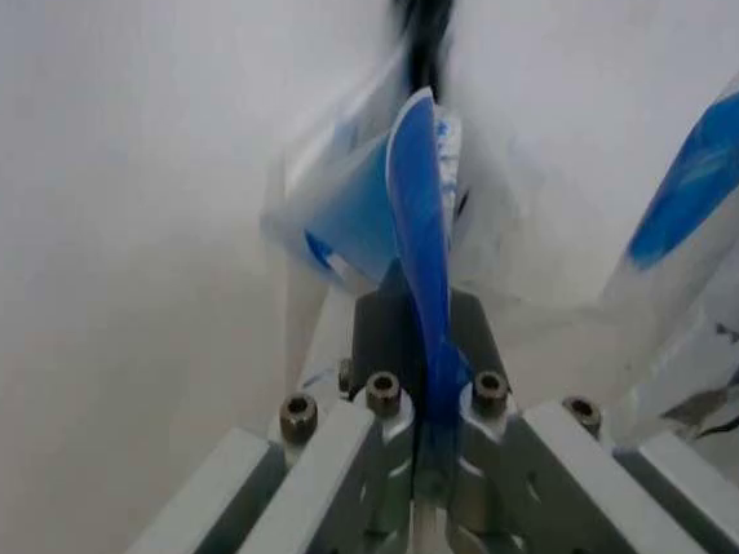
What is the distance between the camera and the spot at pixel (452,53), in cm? roughly 41.2cm
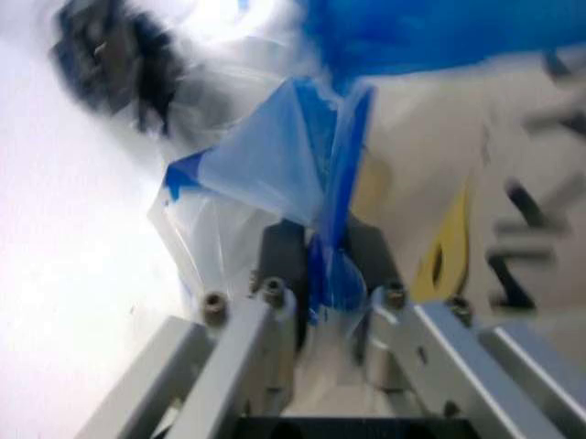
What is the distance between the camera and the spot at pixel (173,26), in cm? roughly 20.1cm
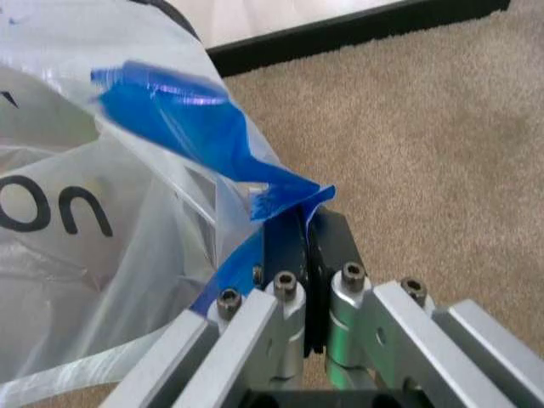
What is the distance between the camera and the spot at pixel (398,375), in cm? roughly 7.1cm
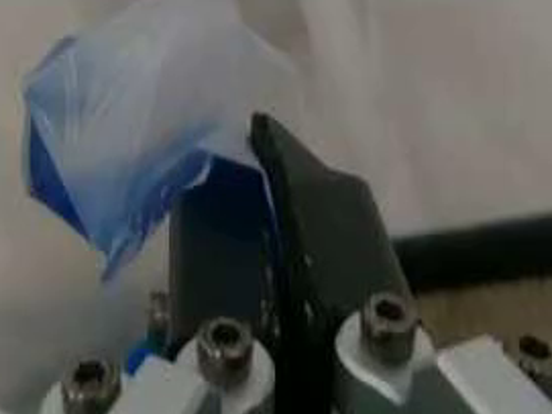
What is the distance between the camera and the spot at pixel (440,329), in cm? roughly 56.2cm
